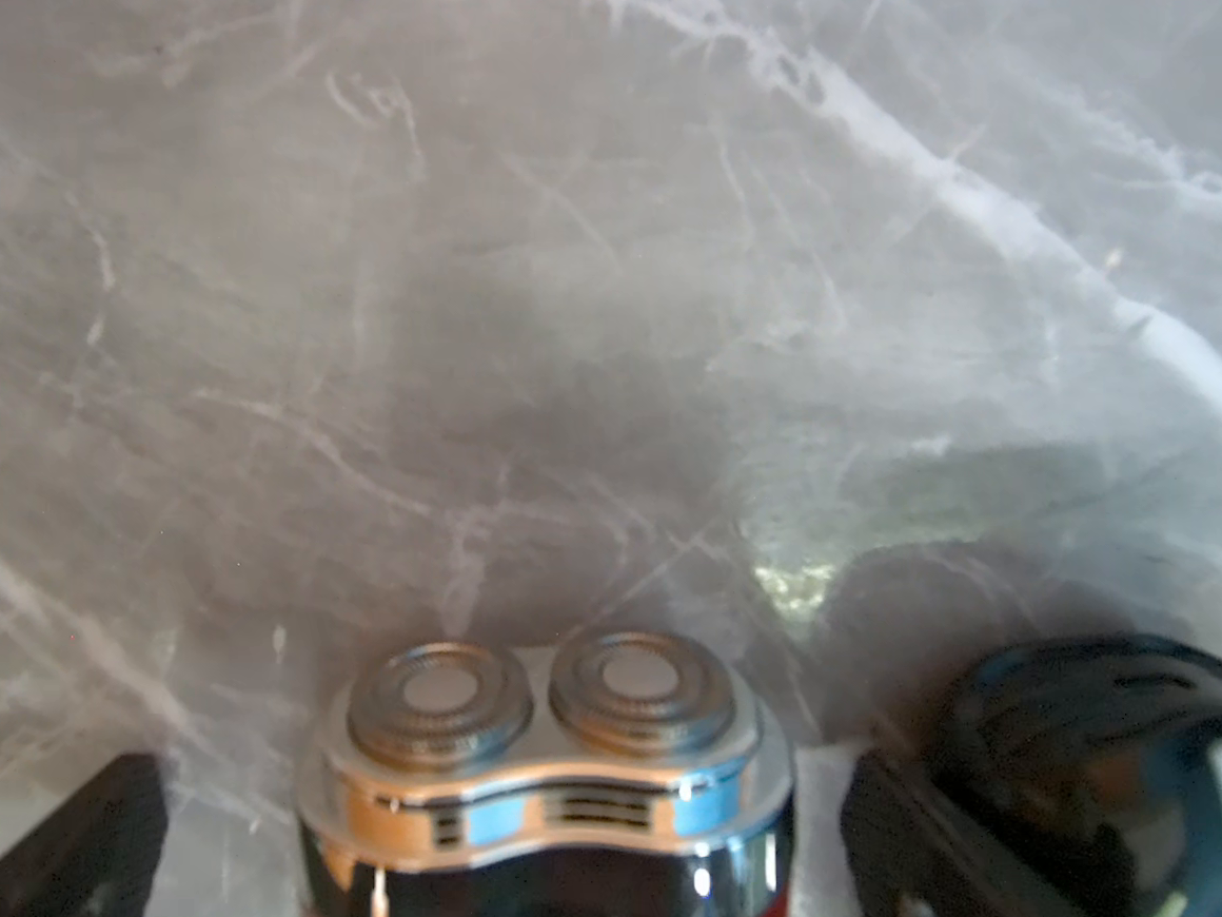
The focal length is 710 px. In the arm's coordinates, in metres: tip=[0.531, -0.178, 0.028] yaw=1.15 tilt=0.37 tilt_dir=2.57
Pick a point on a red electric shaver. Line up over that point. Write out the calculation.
Red electric shaver: at (545, 820)
Where the gripper would land: (510, 791)
Offset right in the picture ≈ 0.002 m
Offset up in the picture ≈ 0.014 m (as if seen from straight overhead; perspective puts the point's pixel below the landing spot)
Picture right, in the arm's axes = (cos(yaw), sin(yaw)) = (cos(1.15), sin(1.15)) = (0.408, 0.913)
Picture up, in the arm's axes = (-sin(yaw), cos(yaw)) = (-0.913, 0.408)
Move = offset right * picture right + offset up * picture up = 0.002 * (0.408, 0.913) + 0.014 * (-0.913, 0.408) = (-0.012, 0.008) m
Target = tip + move = (0.531, -0.178) + (-0.012, 0.008) = (0.519, -0.170) m
Length of the move = sqrt((-0.012)^2 + 0.008^2) = 0.014 m
Lined up before the move (within 0.02 m)? 0.014 < 0.02, so yes
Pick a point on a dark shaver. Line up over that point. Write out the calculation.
Dark shaver: at (1162, 820)
Where the gripper would land: (510, 791)
Offset right in the picture ≈ 0.069 m
Offset up in the picture ≈ 0.010 m (as if seen from straight overhead; perspective puts the point's pixel below the landing spot)
Picture right, in the arm's axes = (cos(yaw), sin(yaw)) = (cos(1.15), sin(1.15)) = (0.408, 0.913)
Picture up, in the arm's axes = (-sin(yaw), cos(yaw)) = (-0.913, 0.408)
Move = offset right * picture right + offset up * picture up = 0.069 * (0.408, 0.913) + 0.010 * (-0.913, 0.408) = (0.019, 0.067) m
Target = tip + move = (0.531, -0.178) + (0.019, 0.067) = (0.550, -0.111) m
Length of the move = sqrt(0.019^2 + 0.067^2) = 0.070 m
Lined up before the move (within 0.02 m)? 0.070 >= 0.02, so no
